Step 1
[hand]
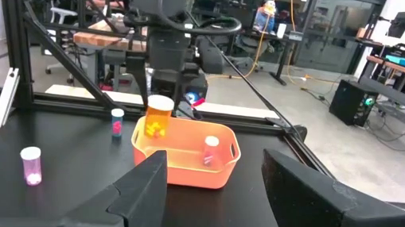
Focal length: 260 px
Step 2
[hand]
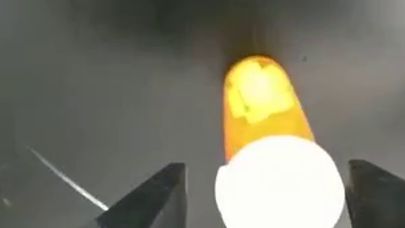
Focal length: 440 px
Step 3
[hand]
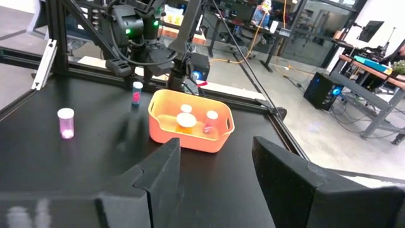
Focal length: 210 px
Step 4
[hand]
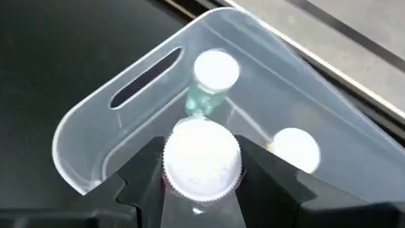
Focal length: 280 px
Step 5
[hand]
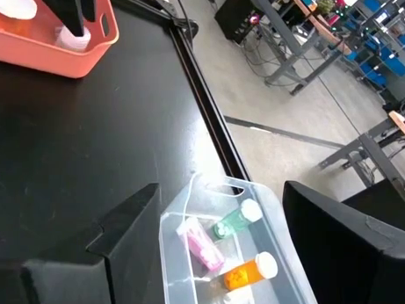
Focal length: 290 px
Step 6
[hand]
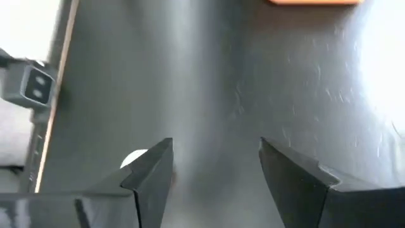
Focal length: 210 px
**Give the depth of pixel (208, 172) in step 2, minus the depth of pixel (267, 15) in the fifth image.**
-2.99 m

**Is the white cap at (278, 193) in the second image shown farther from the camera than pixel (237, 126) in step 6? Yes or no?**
no

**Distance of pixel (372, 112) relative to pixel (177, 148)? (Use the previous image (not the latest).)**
5.20 m

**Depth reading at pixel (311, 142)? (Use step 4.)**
0.16 m

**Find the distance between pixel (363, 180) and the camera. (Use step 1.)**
2.11 m

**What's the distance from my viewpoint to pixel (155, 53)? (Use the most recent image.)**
0.32 m

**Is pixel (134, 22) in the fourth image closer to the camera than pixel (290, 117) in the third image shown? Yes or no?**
yes

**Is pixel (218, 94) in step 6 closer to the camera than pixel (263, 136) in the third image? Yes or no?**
yes

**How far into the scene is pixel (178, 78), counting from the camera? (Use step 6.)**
0.30 m

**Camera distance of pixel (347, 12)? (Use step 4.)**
1.28 m

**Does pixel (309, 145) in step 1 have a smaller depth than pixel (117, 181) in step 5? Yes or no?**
no

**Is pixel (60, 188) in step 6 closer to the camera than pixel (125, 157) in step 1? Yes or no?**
yes

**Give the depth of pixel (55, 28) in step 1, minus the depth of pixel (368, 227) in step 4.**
1.54 m

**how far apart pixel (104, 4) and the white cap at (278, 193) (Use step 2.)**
0.09 m

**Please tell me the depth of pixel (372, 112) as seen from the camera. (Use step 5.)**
4.71 m

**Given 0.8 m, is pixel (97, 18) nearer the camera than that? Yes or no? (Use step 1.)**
no

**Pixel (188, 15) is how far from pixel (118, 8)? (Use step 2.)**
0.02 m

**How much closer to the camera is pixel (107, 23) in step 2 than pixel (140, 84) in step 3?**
0.45 m

